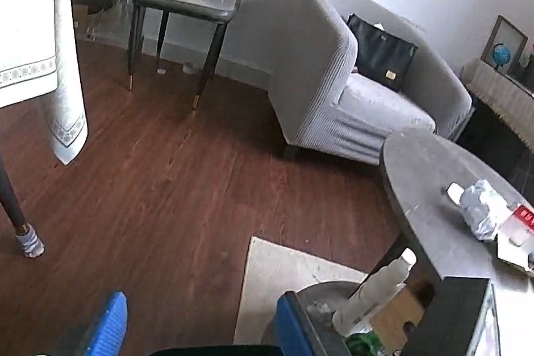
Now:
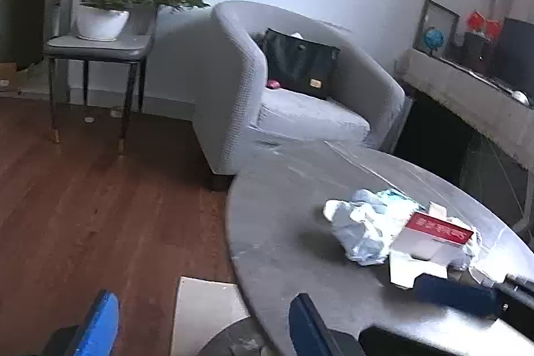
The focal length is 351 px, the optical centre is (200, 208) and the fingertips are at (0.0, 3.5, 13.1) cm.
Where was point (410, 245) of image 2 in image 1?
[511, 230]
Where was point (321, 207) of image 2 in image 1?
[445, 188]
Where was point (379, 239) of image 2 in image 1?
[494, 221]
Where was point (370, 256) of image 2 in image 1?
[487, 232]
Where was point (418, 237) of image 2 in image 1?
[518, 226]
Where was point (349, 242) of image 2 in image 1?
[477, 218]
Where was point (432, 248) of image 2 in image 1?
[523, 237]
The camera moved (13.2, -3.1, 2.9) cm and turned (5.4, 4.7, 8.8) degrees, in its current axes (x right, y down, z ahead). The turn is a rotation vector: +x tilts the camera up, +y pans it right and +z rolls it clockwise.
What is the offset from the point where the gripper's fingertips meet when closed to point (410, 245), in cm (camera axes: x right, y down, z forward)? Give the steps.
Same point in image 1: (511, 230)
Lens distortion: too large to triangulate
Depth ≈ 26.0 cm
Right of the camera ≈ 17.9 cm
Down from the camera ≈ 3.1 cm
From the fingertips = (right, down, depth) - fingertips = (17.9, 3.1, 26.0) - (0.0, 3.5, 13.1) = (17.9, -0.4, 12.9) cm
Would closing now pinch that exact spot? no
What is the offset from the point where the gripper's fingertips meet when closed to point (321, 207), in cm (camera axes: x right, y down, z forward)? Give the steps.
Same point in image 1: (445, 188)
Lens distortion: too large to triangulate
Depth ≈ 33.1 cm
Right of the camera ≈ 11.8 cm
Down from the camera ≈ -0.1 cm
From the fingertips = (right, down, depth) - fingertips = (11.8, -0.1, 33.1) - (0.0, 3.5, 13.1) = (11.8, -3.6, 20.0) cm
Would closing now pinch that exact spot? no
